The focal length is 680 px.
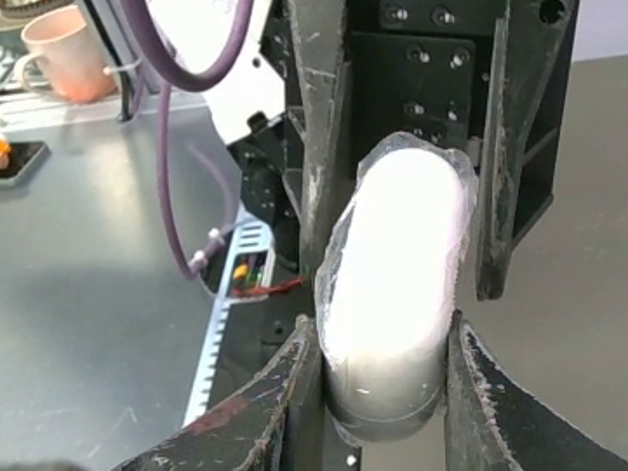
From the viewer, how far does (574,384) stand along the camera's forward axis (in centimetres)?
44.1

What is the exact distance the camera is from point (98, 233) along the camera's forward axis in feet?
2.239

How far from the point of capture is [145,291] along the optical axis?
0.610 metres

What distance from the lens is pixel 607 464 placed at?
0.072 m

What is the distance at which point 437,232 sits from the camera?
13.2 cm

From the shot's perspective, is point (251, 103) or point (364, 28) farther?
point (251, 103)

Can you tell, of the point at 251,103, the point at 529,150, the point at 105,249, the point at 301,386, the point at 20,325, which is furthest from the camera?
the point at 105,249

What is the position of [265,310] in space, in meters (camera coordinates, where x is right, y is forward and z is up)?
(-0.037, 0.555, -0.060)

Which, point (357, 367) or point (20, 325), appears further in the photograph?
point (20, 325)

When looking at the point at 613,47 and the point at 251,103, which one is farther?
the point at 613,47

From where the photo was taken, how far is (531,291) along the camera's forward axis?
0.507m

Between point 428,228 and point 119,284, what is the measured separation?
52.9cm

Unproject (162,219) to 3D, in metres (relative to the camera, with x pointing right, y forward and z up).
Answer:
(-0.141, 0.672, 0.015)

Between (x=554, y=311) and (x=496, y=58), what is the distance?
352mm

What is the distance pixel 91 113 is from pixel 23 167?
0.114 m

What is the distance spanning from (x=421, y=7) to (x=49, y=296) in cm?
51.8

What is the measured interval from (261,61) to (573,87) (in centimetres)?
37.2

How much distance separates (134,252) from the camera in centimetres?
65.0

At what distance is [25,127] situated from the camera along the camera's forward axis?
2.842 feet

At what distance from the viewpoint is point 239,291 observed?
0.582m

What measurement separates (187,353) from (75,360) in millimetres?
94

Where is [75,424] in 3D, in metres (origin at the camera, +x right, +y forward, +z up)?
(-0.173, 0.525, -0.140)

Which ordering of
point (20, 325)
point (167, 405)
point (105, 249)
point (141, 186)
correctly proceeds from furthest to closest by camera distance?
1. point (141, 186)
2. point (105, 249)
3. point (20, 325)
4. point (167, 405)
